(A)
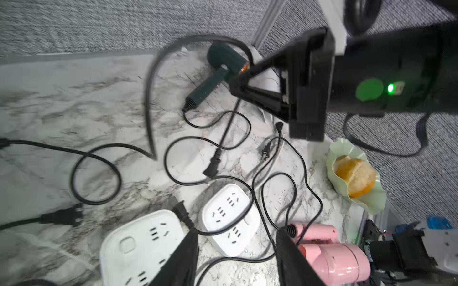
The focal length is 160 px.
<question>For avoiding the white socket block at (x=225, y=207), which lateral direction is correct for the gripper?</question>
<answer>Right.</answer>
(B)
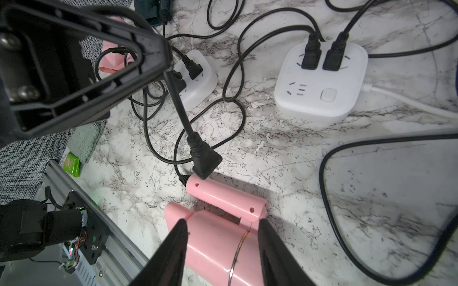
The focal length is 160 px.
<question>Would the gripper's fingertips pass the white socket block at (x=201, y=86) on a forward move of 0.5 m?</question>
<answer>Yes.</answer>
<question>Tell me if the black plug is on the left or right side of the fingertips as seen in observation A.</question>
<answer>Left.</answer>
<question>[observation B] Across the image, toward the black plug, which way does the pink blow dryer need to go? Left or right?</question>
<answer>Right.</answer>
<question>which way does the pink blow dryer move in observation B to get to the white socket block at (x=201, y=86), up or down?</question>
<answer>Up.</answer>
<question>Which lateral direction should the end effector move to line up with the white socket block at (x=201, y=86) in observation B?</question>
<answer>Left.</answer>
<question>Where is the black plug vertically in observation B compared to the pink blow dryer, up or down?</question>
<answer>Up.</answer>
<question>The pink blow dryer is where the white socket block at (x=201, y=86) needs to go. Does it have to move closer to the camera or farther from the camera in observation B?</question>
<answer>Closer.</answer>
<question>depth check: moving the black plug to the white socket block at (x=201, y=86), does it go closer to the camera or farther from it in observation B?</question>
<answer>Farther.</answer>
